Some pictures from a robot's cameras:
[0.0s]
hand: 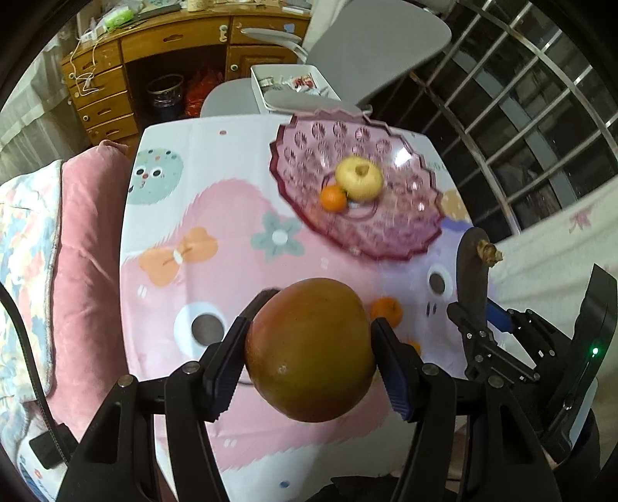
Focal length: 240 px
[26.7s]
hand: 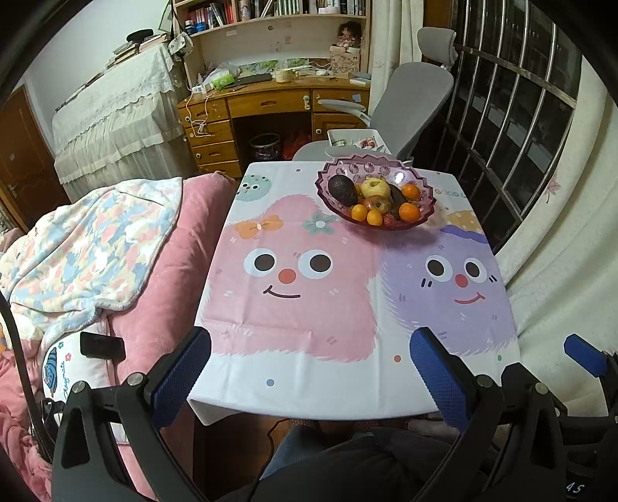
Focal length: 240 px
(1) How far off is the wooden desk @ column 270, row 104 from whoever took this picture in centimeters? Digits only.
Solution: 113.5
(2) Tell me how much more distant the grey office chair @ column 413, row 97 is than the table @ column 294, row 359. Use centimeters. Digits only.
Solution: 28.6
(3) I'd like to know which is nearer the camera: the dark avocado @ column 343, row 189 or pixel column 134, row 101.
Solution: dark avocado @ column 343, row 189
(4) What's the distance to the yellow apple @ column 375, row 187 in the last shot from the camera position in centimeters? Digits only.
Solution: 50.7
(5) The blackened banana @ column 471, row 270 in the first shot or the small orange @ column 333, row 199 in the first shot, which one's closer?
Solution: blackened banana
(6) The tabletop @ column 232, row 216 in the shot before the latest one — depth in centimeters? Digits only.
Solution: 30.9
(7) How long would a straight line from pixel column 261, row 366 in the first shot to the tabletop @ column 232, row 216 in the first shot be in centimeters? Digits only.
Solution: 26.3
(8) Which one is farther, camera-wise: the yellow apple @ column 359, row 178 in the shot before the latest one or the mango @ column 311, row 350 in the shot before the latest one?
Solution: yellow apple
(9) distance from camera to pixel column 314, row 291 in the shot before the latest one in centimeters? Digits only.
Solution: 9.1
